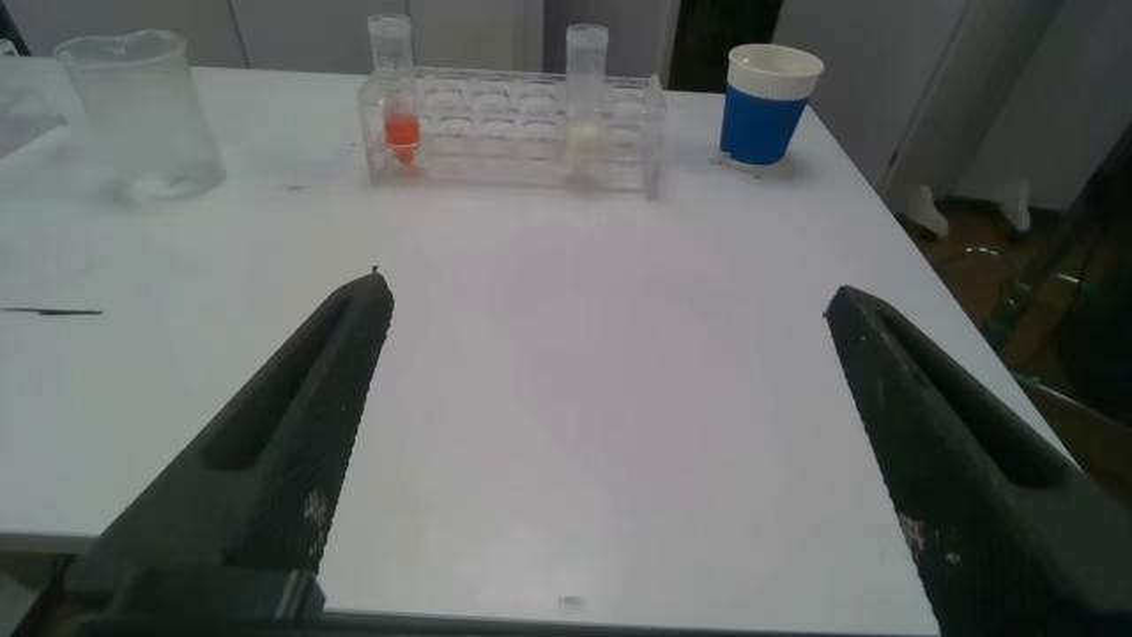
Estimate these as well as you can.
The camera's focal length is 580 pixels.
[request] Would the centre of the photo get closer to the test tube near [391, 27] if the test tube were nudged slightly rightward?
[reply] yes
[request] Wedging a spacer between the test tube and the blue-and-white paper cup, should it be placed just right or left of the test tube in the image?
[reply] right
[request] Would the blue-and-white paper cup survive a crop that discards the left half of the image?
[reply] yes
